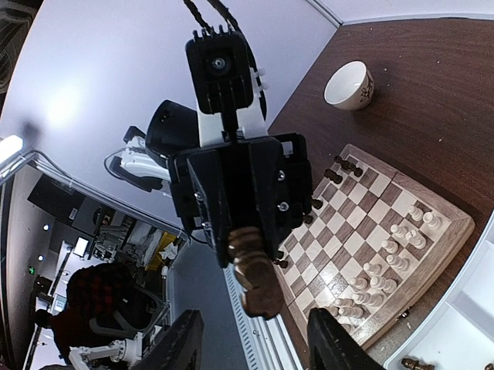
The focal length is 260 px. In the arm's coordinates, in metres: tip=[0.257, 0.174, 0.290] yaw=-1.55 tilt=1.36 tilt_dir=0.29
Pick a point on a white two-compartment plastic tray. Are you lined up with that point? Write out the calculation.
White two-compartment plastic tray: at (453, 339)
Going straight down, the gripper lands at: (255, 323)
Error right in the image ≈ 0.012 m
Error up in the image ≈ -0.008 m
Image right, in the arm's axes = (cos(yaw), sin(yaw)) = (cos(-1.55), sin(-1.55)) = (0.021, -1.000)
Image up, in the arm's axes = (-sin(yaw), cos(yaw)) = (1.000, 0.021)
Move = error right × image right + error up × image up = 0.012 × (0.021, -1.000) + (-0.008) × (1.000, 0.021) = (-0.008, -0.012) m
Goal = tip + move = (0.257, 0.174) + (-0.008, -0.012) = (0.249, 0.162) m
Distance to move = √((-0.008)² + (-0.012)²) = 0.014 m
Lined up (within 0.02 m)? 0.014 < 0.02, so yes
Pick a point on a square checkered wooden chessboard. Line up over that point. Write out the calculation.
Square checkered wooden chessboard: at (326, 250)
Going straight down, the gripper lands at: (255, 323)
Error right in the image ≈ -0.126 m (measured parallel to the ground, though from here the point appears right of the landing spot)
Error up in the image ≈ 0.191 m
Image right, in the arm's axes = (cos(yaw), sin(yaw)) = (cos(-1.55), sin(-1.55)) = (0.021, -1.000)
Image up, in the arm's axes = (-sin(yaw), cos(yaw)) = (1.000, 0.021)
Move = error right × image right + error up × image up = -0.126 × (0.021, -1.000) + 0.191 × (1.000, 0.021) = (0.188, 0.130) m
Goal = tip + move = (0.257, 0.174) + (0.188, 0.130) = (0.445, 0.304) m
Distance to move = √(0.188² + 0.130²) = 0.229 m
Lined up already (within 0.02 m)? 0.229 ≥ 0.02, so no
